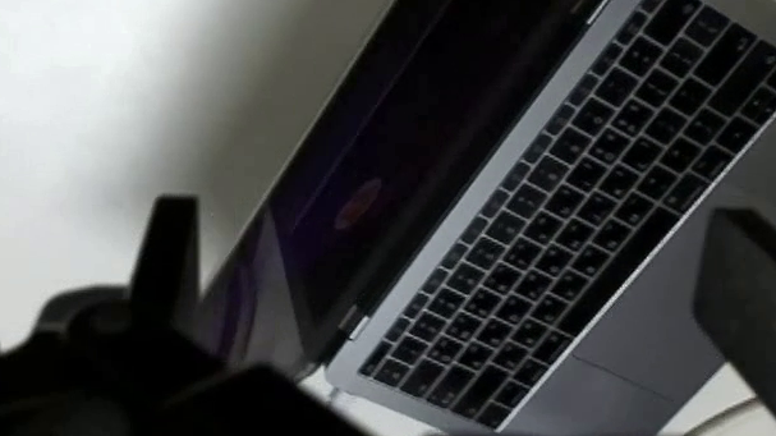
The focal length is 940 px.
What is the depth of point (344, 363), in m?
0.560
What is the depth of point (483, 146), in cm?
50.1
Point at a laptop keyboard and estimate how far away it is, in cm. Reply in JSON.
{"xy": [687, 85], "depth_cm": 48.7}
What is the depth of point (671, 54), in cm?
47.9
